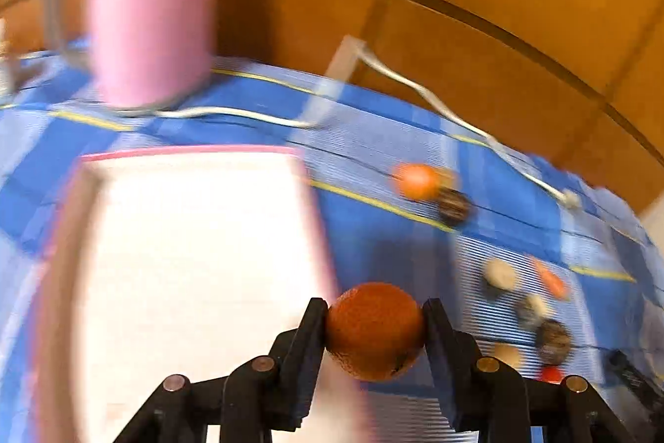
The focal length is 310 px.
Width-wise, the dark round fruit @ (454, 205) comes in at 3.6 cm.
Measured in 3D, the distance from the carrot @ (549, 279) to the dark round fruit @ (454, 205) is 13.5 cm.
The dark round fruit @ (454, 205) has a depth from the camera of 28.0 cm.
